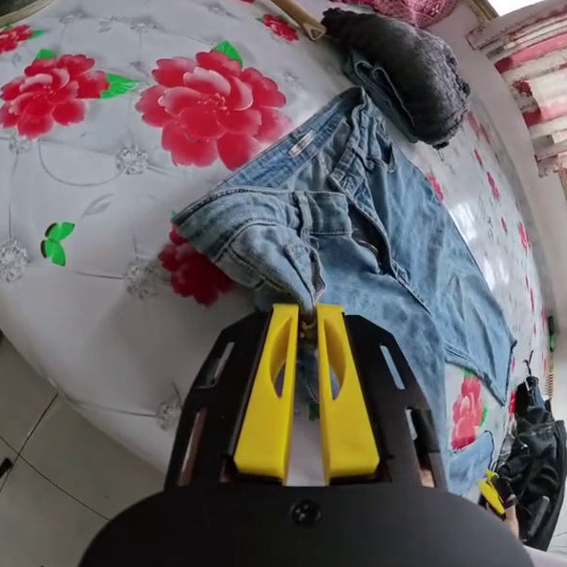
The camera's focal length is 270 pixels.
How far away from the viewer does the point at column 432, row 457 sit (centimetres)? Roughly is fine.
~5 centimetres
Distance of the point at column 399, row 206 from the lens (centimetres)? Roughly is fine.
~38 centimetres
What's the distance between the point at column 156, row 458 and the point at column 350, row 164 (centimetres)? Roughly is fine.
~39 centimetres
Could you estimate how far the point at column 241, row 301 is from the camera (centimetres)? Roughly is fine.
~24 centimetres
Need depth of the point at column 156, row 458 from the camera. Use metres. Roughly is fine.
~0.17 metres
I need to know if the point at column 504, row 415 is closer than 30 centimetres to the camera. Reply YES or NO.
NO
